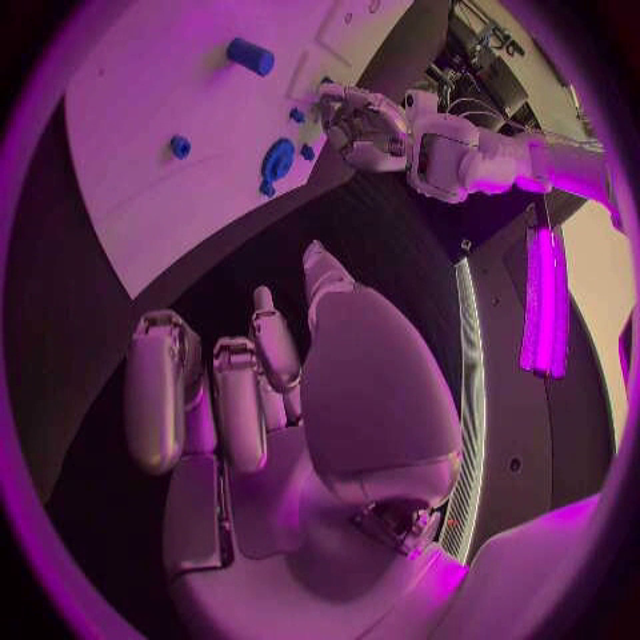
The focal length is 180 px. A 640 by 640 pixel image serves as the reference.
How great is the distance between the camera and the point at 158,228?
0.134 meters

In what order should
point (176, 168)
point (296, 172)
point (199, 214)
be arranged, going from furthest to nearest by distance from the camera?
point (296, 172) > point (199, 214) > point (176, 168)

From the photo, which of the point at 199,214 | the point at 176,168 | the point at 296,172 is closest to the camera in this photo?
the point at 176,168

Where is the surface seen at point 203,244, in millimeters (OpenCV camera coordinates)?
(-173, -94, 243)

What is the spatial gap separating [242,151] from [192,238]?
108 millimetres

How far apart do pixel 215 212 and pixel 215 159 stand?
0.236 ft

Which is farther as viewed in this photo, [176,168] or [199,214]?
[199,214]

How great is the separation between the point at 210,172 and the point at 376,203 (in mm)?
1697

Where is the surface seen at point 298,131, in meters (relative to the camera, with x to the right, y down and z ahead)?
(-0.025, -0.233, 0.220)

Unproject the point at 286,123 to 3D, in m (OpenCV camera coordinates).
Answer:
(-0.038, -0.213, 0.187)

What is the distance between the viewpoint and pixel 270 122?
0.164 m

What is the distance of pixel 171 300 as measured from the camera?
0.242 meters

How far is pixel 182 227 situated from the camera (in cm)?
16.8

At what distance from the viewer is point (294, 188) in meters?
0.361

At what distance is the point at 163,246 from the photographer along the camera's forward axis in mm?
156

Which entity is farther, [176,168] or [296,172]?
[296,172]

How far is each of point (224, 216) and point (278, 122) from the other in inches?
5.09

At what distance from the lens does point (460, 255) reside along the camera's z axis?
2.448m

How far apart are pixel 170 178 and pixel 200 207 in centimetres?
6.6

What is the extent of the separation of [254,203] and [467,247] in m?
3.542

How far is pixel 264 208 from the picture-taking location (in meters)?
0.334

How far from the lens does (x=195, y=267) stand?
0.258 meters
